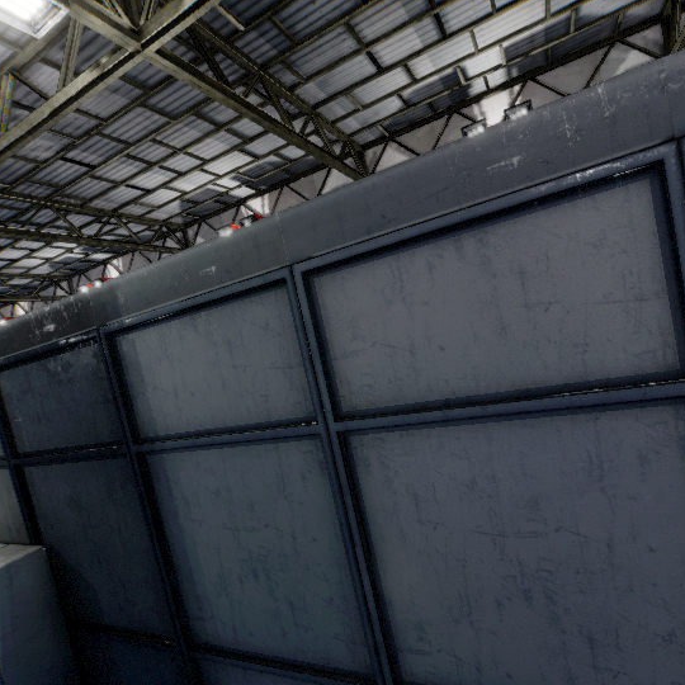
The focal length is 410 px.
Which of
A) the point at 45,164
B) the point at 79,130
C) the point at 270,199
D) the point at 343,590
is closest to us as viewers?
the point at 343,590

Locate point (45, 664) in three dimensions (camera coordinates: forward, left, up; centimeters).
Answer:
(417, 303, -329)

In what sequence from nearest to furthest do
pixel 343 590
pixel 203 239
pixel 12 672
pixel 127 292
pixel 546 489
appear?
pixel 546 489 → pixel 343 590 → pixel 127 292 → pixel 12 672 → pixel 203 239

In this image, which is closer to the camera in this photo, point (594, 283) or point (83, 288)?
point (594, 283)

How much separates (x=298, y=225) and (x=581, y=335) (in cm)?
171

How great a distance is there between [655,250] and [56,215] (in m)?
15.5

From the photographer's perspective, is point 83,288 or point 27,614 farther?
point 83,288

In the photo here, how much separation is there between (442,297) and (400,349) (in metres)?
0.39

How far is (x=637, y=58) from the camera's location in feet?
30.2

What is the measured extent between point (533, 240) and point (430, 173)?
25.0 inches

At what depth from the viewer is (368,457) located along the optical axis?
256 centimetres

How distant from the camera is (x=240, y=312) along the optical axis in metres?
2.90

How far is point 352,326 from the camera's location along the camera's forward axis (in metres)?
2.52

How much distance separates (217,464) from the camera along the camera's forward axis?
3175 mm

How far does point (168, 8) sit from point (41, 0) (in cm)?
145

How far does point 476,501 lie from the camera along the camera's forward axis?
7.44 ft

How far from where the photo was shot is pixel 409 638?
257 cm

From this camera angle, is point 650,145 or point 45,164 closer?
point 650,145

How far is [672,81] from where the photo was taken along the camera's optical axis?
1.66m

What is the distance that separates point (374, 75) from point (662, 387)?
954cm

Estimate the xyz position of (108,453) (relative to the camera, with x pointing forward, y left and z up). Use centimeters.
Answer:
(369, 207, -100)

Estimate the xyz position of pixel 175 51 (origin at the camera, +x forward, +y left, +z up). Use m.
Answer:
(7.50, 2.89, 5.06)

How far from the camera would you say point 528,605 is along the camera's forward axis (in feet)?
7.19
